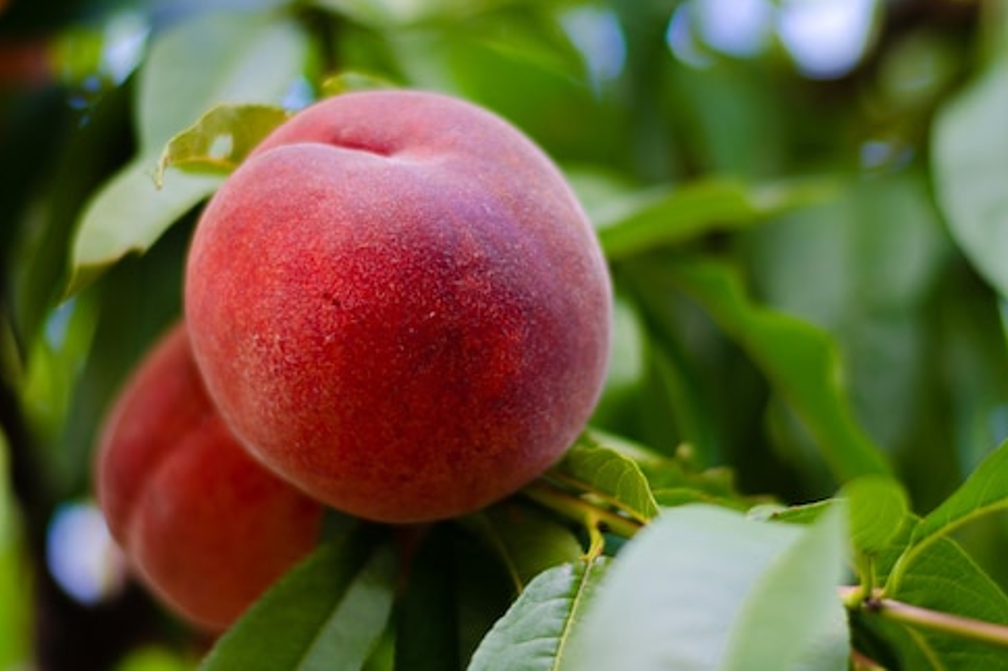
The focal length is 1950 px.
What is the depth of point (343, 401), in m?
0.313
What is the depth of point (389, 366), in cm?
31.1
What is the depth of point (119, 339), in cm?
44.8
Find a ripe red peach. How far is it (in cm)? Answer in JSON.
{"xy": [398, 304], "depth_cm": 31.1}
